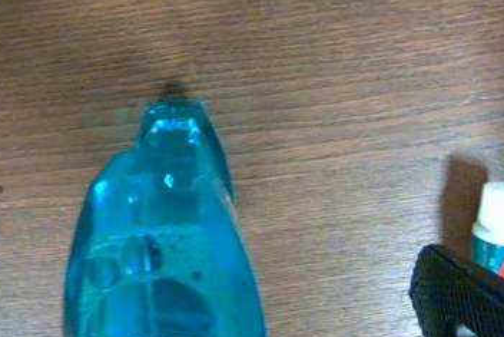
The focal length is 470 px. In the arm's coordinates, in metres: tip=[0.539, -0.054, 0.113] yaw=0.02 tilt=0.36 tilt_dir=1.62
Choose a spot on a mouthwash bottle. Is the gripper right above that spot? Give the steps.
Mouthwash bottle: at (162, 307)
Spot straight below the gripper: (193, 272)
Gap right in the image ≈ -0.004 m
Gap up in the image ≈ 0.003 m
Image right, in the arm's axes = (cos(yaw), sin(yaw)) = (cos(0.02), sin(0.02)) = (1.000, 0.020)
Image up, in the arm's axes = (-sin(yaw), cos(yaw)) = (-0.020, 1.000)
Move = gap right × image right + gap up × image up = -0.004 × (1.000, 0.020) + 0.003 × (-0.020, 1.000) = (-0.004, 0.003) m
Goal = tip + move = (0.539, -0.054) + (-0.004, 0.003) = (0.535, -0.051) m
Length of the move = √((-0.004)² + 0.003²) = 0.005 m
Lined up (within 0.02 m)? 0.005 < 0.02, so yes
